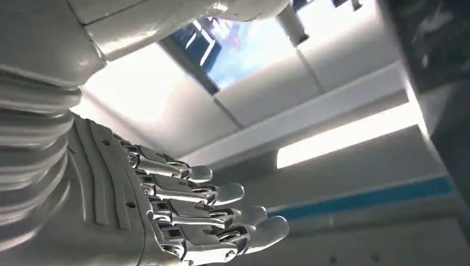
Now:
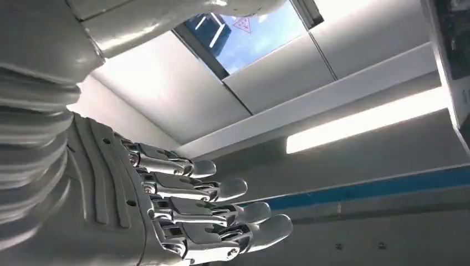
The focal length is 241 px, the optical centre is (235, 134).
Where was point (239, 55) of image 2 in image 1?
[230, 72]
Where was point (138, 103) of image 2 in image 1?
[129, 120]
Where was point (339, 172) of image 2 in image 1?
[330, 183]
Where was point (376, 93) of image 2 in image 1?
[362, 106]
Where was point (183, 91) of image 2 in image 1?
[174, 107]
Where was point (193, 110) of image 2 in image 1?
[184, 126]
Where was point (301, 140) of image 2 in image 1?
[291, 153]
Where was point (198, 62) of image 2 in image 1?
[189, 78]
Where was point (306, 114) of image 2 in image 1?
[296, 127]
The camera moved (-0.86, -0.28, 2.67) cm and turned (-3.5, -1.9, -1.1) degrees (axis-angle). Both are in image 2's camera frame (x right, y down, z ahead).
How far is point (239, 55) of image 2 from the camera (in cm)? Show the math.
Same point in image 1: (230, 72)
Lens distortion: small
Corrected for the turn = (230, 72) rotated by (3.5, 1.9, 1.1) degrees = (239, 56)
Disparity in y = 56 - 55 = 1 px, too small to triangulate
Depth ≈ 286.0 cm
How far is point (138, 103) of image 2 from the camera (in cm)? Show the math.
Same point in image 1: (129, 120)
Lens distortion: small
Corrected for the turn = (129, 120) rotated by (3.5, 1.9, 1.1) degrees = (138, 104)
Disparity in y = 104 - 103 = 1 px, too small to triangulate
Depth ≈ 362.0 cm
